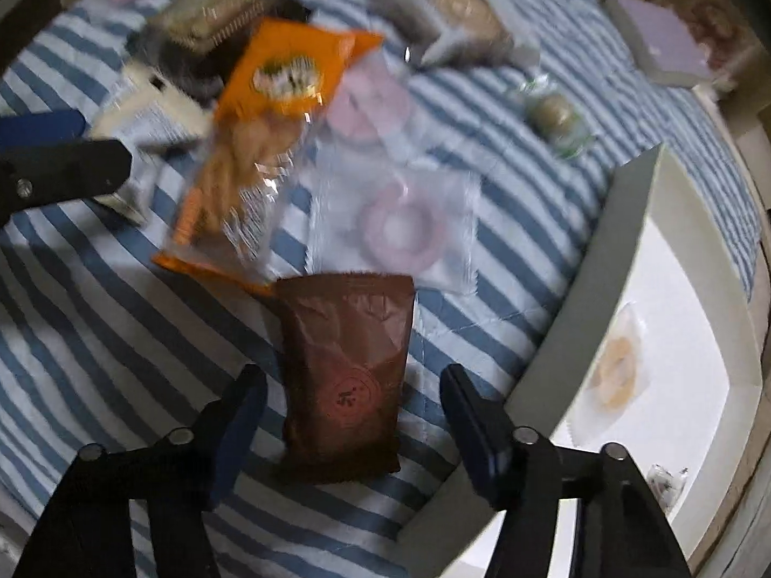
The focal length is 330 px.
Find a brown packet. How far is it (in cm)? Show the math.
Pixel: (345, 325)
Endpoints: (283, 379), (403, 375)
Size in the image = sqrt((403 - 283)**2 + (379 - 375)**2) = 120 px
Real size ~ 4.6 cm
Distance = focal length * real size / size in the image = 330 * 4.6 / 120 = 12.6 cm
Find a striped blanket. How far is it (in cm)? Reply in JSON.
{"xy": [90, 320], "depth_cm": 11.5}
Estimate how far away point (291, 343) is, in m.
0.116
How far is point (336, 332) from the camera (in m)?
0.116
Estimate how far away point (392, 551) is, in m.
0.119
